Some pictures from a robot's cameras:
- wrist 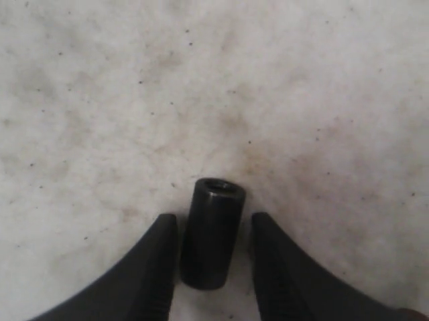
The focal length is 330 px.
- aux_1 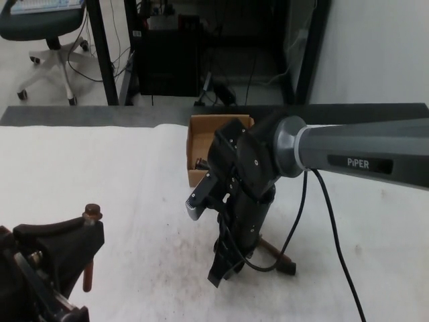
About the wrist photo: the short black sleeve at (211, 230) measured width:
0.7 inches
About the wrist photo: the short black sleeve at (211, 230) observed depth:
4.2 inches
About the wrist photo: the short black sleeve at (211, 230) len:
1.5 inches
